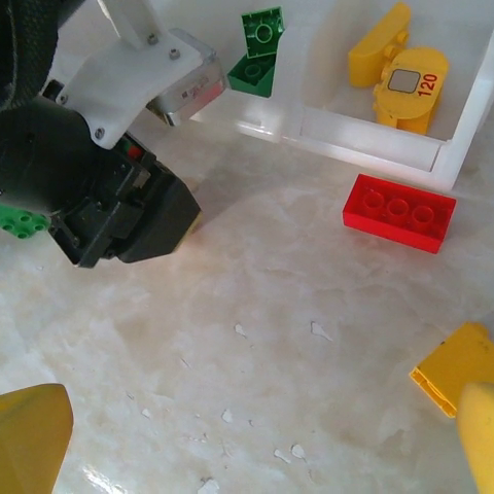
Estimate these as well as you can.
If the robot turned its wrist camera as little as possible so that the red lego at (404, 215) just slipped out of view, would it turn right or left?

Left.

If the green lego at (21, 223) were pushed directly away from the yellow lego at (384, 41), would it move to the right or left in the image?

Left.

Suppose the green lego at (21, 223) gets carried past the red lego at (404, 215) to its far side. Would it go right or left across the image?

Right.

